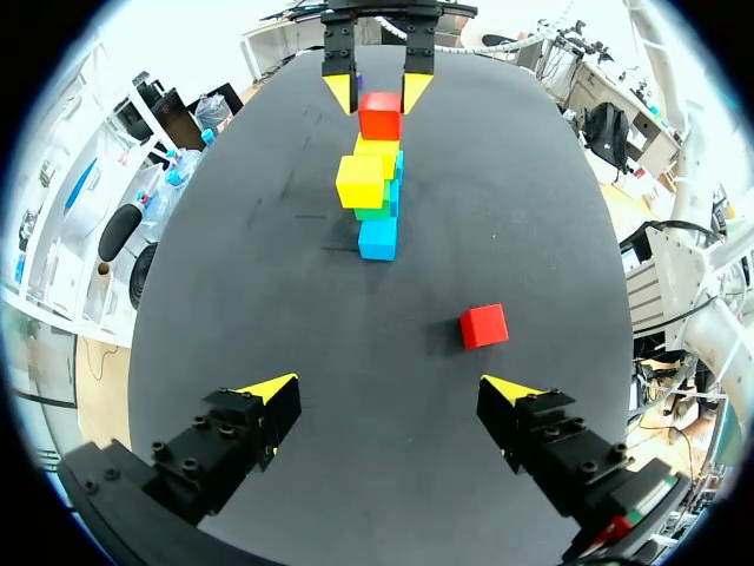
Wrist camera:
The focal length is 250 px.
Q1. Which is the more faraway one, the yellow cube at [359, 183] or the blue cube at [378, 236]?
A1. The blue cube.

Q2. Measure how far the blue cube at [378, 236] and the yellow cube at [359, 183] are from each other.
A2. Roughly 6 cm.

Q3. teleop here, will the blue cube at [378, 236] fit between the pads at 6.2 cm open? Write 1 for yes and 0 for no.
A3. 1

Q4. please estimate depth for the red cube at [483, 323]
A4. Roughly 19 cm.

